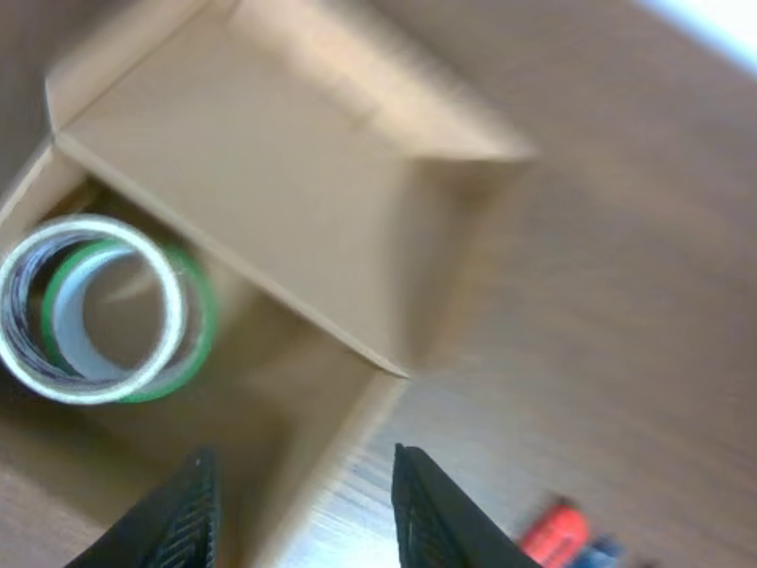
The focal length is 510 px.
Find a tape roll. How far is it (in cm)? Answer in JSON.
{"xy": [48, 377], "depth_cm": 25.3}
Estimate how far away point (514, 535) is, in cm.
36.1
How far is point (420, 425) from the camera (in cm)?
35.0
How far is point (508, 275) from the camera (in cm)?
35.7
